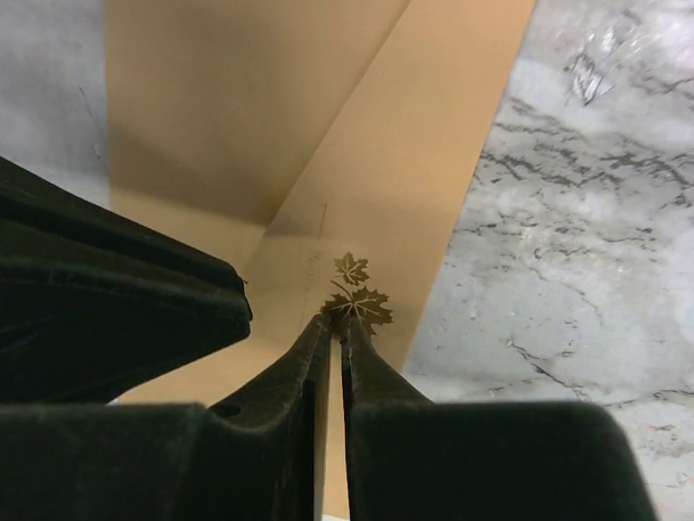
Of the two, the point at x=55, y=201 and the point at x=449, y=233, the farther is the point at x=449, y=233.
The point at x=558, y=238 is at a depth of 0.127 m.
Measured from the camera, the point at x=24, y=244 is 0.069 m away.
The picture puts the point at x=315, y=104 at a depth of 0.124 m.
